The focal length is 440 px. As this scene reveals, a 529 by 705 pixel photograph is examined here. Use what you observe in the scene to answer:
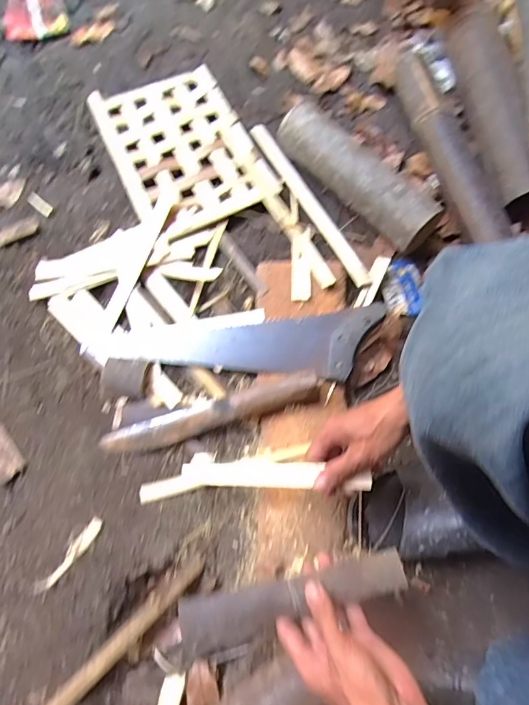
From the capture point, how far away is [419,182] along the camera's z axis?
741mm

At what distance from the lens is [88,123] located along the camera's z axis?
0.797 m

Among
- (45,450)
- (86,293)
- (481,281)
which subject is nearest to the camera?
(481,281)

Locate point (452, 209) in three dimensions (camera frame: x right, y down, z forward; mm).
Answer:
(296, -226, 700)

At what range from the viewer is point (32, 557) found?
56.1cm

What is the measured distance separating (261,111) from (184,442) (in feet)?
2.048

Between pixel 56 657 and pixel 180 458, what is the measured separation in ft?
0.863

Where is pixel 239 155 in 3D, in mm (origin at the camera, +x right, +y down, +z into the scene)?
(-42, -334, 752)

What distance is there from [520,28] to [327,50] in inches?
13.42

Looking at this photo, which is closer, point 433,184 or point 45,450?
point 45,450

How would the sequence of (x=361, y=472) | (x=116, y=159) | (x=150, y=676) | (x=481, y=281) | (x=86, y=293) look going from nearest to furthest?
1. (x=481, y=281)
2. (x=361, y=472)
3. (x=150, y=676)
4. (x=86, y=293)
5. (x=116, y=159)

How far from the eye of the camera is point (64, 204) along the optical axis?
74.3cm

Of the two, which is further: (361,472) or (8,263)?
(8,263)

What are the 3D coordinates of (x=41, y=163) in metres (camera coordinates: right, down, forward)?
(-0.396, -0.335, 0.788)

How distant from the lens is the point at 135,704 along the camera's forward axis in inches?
20.19

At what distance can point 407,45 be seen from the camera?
85.4cm

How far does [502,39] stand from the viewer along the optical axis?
0.788 m

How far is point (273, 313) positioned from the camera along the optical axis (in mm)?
635

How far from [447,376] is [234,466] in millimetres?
388

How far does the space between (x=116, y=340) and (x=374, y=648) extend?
19.63 inches

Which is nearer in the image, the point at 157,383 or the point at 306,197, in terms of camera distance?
the point at 157,383

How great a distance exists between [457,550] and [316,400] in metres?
0.233

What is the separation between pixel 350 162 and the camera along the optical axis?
2.226 ft
